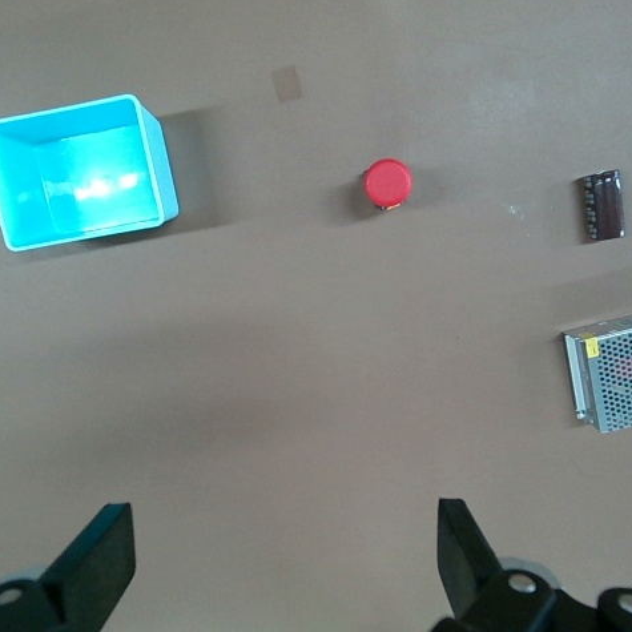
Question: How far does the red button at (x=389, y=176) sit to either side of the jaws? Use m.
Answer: Probably 0.066m to the right.

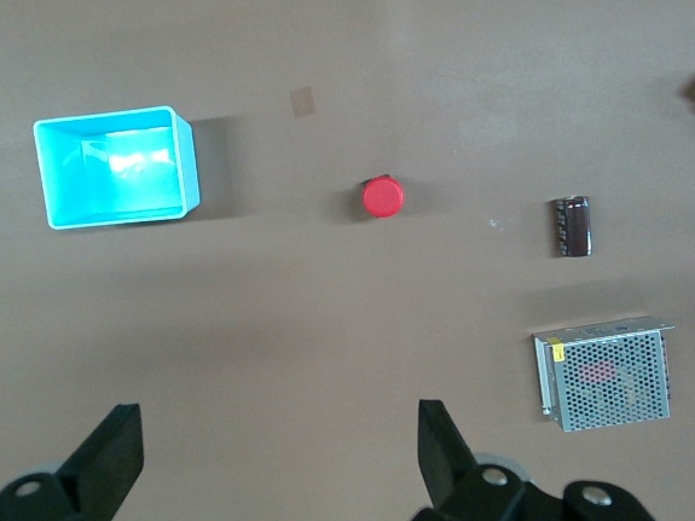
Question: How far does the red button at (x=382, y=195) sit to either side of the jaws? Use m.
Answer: Probably 0.076m to the right.

